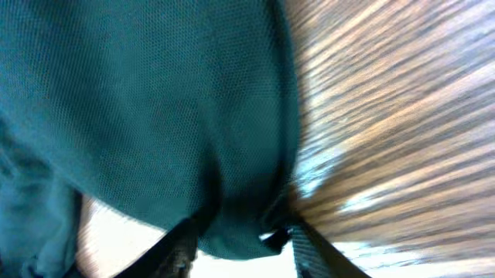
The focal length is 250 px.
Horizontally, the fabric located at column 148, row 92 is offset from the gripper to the left.
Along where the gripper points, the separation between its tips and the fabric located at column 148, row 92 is 0.7in.
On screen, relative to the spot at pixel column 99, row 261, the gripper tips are higher.
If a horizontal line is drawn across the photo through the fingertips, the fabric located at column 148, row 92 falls above it.
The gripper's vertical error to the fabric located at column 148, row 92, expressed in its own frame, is 1.9in up.
